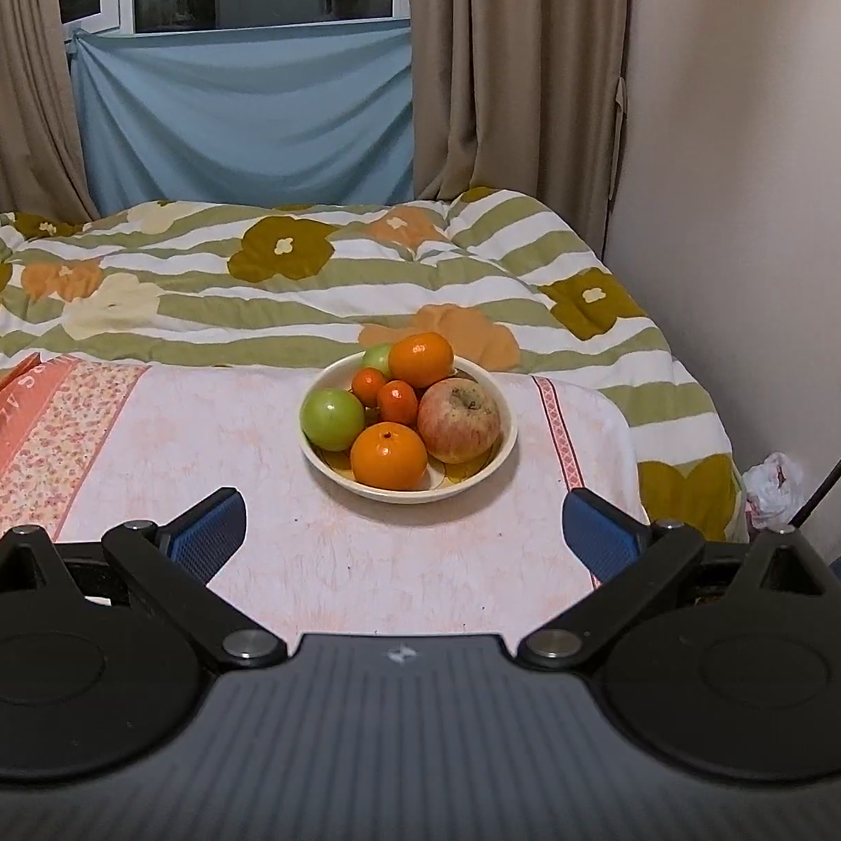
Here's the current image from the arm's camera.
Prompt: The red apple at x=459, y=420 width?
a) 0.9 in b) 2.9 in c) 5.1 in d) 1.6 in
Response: b

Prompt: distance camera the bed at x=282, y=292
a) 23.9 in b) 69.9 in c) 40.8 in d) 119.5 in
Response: c

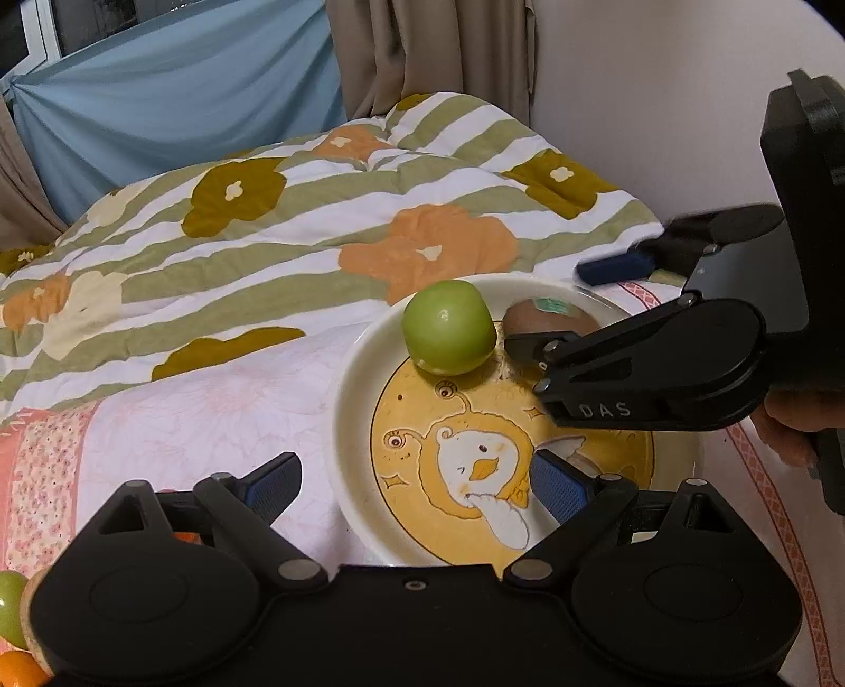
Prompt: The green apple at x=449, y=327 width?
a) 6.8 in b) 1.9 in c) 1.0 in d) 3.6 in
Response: b

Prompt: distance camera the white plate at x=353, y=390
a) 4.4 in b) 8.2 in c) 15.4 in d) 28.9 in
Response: b

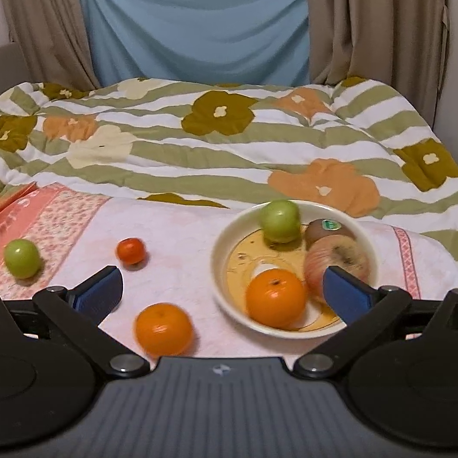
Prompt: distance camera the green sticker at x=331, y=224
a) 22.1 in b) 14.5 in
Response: b

